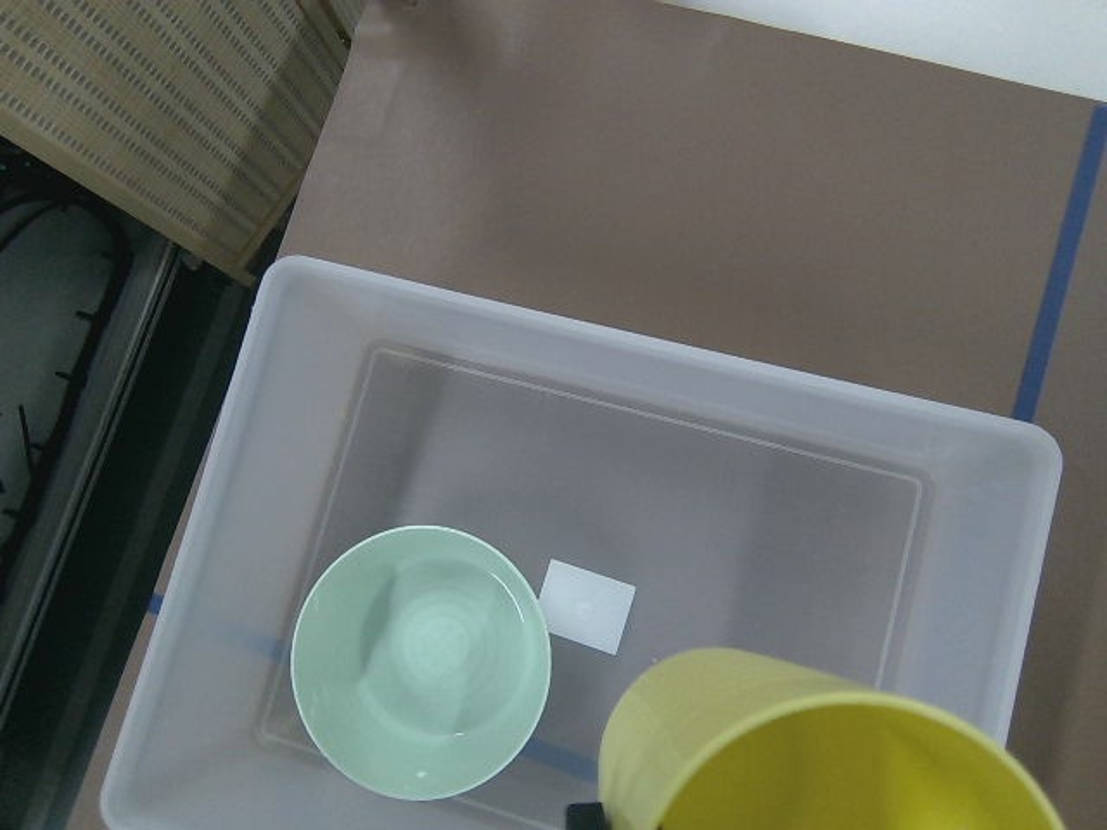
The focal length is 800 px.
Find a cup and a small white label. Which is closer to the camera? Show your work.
Cup: at (831, 751), depth: about 20.1 cm
Small white label: at (588, 606), depth: about 40.2 cm
Comparison: 20.1 < 40.2
Closer to the camera: cup
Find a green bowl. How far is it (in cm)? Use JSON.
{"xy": [421, 661], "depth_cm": 40.5}
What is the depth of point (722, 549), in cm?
39.9
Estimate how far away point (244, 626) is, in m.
0.383
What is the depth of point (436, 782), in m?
0.365
